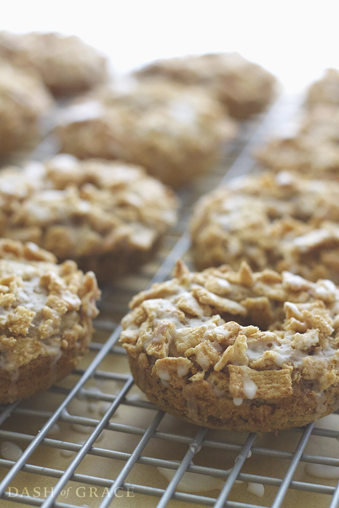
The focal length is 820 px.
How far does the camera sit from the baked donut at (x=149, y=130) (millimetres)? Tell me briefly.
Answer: From the lens, the baked donut at (x=149, y=130) is about 359 millimetres away.
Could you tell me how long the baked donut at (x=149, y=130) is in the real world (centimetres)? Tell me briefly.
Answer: The estimated length of the baked donut at (x=149, y=130) is 7.8 centimetres.
